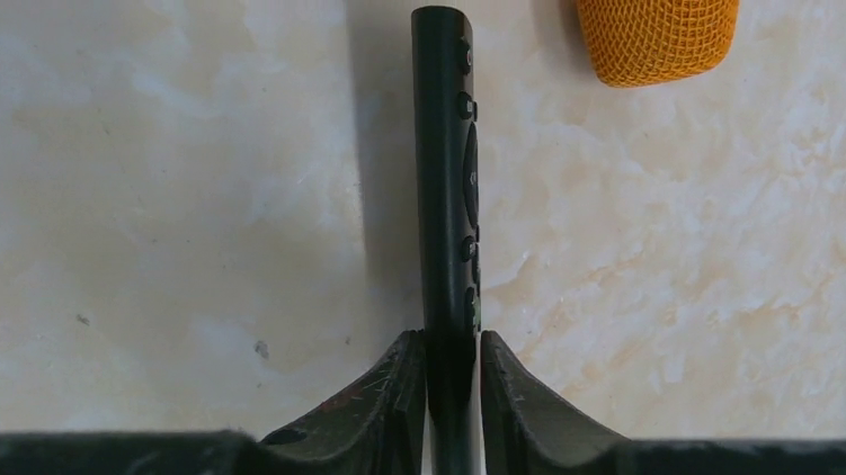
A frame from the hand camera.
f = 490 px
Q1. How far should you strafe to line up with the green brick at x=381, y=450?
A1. This image doesn't seem to have a green brick in it.

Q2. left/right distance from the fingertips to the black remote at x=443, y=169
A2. Should be 0.1 cm left.

